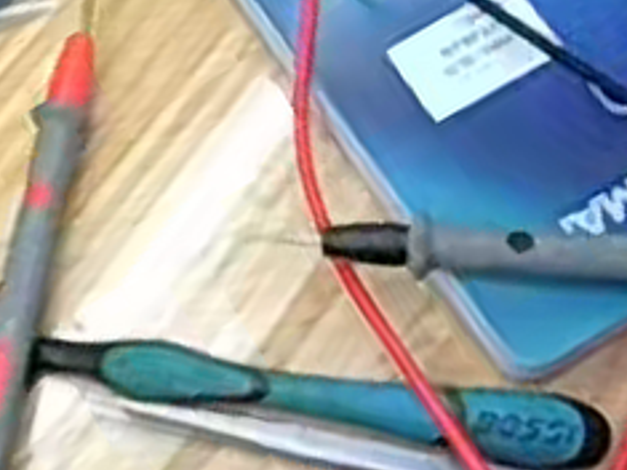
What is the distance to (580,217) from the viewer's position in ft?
1.259

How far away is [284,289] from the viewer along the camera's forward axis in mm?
390

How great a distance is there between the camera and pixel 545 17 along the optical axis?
15.82 inches

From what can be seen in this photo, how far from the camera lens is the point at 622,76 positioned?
1.296 feet

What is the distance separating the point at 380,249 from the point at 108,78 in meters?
0.085

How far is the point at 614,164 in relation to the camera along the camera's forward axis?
38.9 cm

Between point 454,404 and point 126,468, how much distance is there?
74 mm

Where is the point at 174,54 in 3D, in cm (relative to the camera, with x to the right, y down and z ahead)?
(-3.4, -4.4, 41.4)

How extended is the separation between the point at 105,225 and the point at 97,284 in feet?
0.048

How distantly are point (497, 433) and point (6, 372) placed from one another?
0.108m

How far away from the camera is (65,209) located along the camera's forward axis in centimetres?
39.1

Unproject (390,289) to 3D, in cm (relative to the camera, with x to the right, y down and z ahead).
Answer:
(1.8, 1.3, 39.5)

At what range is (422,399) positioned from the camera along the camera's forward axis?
372 millimetres

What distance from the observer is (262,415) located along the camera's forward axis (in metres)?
0.376

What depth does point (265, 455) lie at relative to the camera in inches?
14.78

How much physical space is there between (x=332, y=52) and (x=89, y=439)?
4.17 inches

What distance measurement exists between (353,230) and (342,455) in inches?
1.94

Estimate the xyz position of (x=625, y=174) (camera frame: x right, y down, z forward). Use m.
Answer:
(0.070, -0.014, 0.389)
